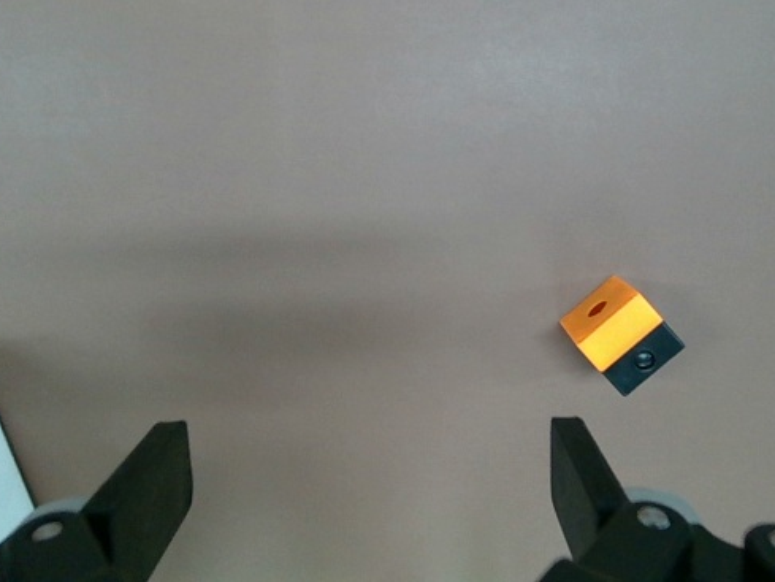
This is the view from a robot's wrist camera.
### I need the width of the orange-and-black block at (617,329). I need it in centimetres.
9.2

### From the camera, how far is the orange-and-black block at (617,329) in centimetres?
53.6

